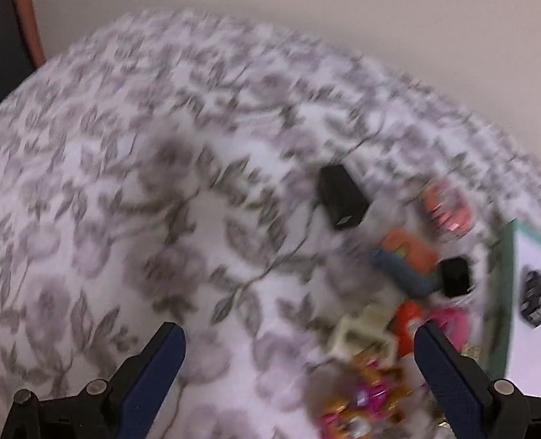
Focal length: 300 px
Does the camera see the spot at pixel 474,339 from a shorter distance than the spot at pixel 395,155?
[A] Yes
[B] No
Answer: A
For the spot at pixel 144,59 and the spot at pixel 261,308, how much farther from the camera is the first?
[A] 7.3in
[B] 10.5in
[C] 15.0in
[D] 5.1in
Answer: A
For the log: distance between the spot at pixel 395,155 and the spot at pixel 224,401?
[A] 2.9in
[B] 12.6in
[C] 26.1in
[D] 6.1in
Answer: B
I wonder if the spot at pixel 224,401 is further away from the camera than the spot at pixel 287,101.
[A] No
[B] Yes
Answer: A
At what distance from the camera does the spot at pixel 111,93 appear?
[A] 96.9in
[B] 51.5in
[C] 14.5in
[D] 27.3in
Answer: C
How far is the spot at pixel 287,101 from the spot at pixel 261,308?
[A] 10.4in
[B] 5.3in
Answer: A
